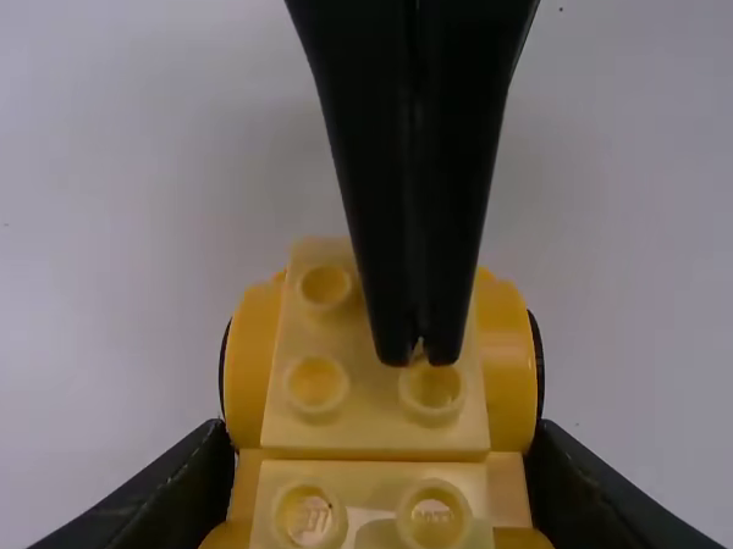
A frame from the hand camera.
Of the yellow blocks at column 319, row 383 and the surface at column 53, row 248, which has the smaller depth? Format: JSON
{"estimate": "yellow blocks at column 319, row 383"}
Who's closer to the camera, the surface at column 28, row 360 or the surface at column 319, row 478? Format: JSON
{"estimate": "surface at column 319, row 478"}
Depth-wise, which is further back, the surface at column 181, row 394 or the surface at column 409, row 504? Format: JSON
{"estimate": "surface at column 181, row 394"}
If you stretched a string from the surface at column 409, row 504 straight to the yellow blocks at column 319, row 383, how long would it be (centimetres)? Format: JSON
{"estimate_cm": 2.1}
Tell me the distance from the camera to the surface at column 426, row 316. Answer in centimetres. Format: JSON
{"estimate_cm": 5.9}
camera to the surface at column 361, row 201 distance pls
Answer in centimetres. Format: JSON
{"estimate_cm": 5.4}
